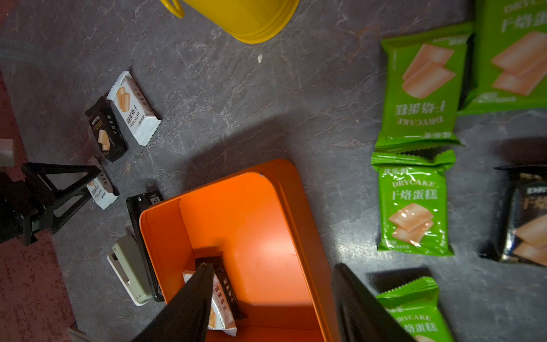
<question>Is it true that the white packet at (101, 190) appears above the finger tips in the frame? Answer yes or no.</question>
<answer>yes</answer>
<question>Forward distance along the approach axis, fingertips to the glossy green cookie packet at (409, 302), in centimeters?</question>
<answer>3.6</answer>
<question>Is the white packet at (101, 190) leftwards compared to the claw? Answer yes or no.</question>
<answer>yes</answer>
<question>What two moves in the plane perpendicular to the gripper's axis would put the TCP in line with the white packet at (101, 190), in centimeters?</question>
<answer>left: 29.2 / down: 9.3</answer>
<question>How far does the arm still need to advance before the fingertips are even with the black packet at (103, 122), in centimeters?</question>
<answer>22.8</answer>
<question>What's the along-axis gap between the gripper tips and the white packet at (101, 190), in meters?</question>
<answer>0.213</answer>
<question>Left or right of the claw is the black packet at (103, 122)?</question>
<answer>left</answer>
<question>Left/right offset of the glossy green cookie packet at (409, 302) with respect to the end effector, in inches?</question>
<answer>right: 4.6</answer>
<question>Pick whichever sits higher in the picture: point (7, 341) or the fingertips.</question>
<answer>the fingertips</answer>
